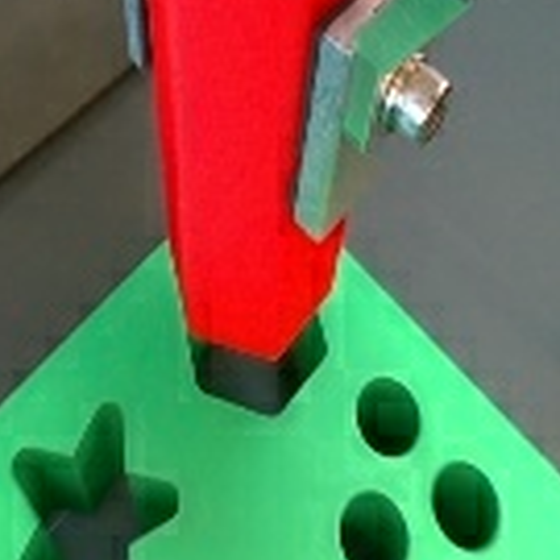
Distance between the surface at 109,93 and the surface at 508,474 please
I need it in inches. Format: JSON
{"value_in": 9.4}
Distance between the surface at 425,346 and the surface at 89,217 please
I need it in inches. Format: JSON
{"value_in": 6.5}
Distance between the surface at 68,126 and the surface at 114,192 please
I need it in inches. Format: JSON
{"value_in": 1.7}
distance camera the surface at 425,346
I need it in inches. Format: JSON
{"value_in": 9.5}
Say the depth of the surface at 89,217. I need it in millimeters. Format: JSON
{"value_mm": 309}
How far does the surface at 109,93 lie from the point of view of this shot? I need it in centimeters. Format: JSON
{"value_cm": 34.3}
